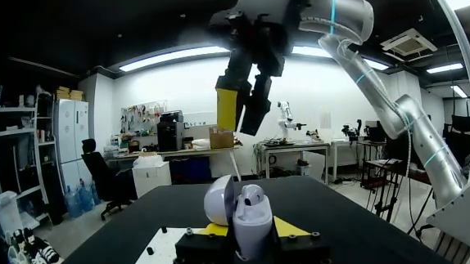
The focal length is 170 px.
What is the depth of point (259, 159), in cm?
277.4
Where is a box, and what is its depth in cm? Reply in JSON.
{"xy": [222, 139], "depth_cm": 243.0}
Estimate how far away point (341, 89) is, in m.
3.157
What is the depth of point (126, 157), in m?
2.389
